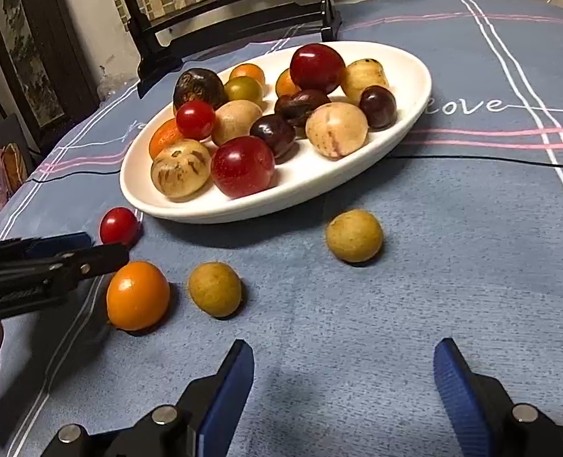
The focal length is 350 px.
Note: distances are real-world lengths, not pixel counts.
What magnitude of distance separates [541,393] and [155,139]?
0.978ft

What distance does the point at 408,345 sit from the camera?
128 mm

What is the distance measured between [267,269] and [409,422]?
10.5 cm

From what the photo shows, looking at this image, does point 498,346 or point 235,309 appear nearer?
point 498,346

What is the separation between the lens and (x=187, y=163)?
228 mm

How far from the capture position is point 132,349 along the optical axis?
174mm

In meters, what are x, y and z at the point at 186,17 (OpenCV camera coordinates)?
(-0.182, -0.369, 0.518)

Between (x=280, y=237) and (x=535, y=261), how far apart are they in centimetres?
13.4

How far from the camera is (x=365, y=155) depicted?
0.562 feet

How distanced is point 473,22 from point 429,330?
1.400ft

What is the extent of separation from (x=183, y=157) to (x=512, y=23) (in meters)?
0.435

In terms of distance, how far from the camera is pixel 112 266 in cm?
20.1

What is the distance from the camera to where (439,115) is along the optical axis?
0.228m

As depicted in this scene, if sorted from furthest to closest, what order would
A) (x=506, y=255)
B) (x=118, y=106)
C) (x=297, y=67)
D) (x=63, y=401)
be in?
1. (x=118, y=106)
2. (x=297, y=67)
3. (x=63, y=401)
4. (x=506, y=255)

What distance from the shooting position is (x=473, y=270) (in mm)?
139

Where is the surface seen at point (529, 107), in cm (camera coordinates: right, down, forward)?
(17.9, -9.7, 20.1)

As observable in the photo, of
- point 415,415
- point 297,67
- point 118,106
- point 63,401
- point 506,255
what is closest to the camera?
point 415,415

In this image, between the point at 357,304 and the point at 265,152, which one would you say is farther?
the point at 265,152

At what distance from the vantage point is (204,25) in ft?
3.875

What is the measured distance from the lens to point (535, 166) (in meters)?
0.163

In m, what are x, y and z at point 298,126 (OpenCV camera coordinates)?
(0.011, -0.074, 0.246)

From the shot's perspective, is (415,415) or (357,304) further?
(357,304)

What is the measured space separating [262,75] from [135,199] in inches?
7.32
